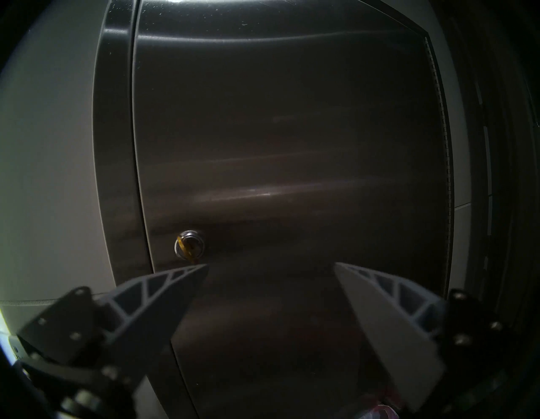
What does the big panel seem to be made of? It seems to be made of brushed metal, perhaps stainless steel.
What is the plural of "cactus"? Cacti or cactuses
Could you tell me the width of the item near (x=191, y=249)? Give it in centimeters. Leave out the unit. 2.0
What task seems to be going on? The open gripper seems to be approaching a door-like panel with a round fitting, perhaps to open or unlock it.
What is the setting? The gripper is facing a dark, shiny panel that looks like a door, set between pale walls.
